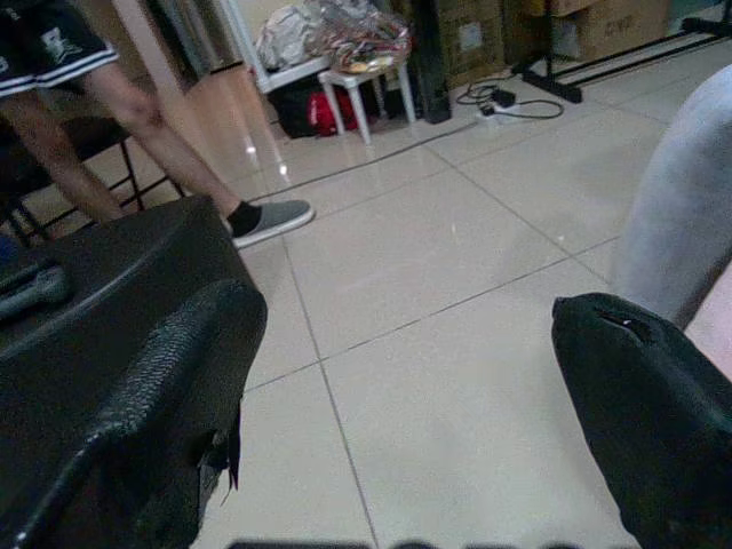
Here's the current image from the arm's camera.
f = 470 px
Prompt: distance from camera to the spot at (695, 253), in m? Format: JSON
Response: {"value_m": 0.608}

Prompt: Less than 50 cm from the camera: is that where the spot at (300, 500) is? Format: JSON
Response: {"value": false}

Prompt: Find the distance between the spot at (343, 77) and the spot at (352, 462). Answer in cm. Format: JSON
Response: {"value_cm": 126.2}

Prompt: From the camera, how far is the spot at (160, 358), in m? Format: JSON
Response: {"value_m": 0.066}

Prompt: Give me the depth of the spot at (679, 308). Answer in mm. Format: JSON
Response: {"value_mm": 650}

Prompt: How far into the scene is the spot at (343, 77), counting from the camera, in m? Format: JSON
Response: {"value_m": 1.562}

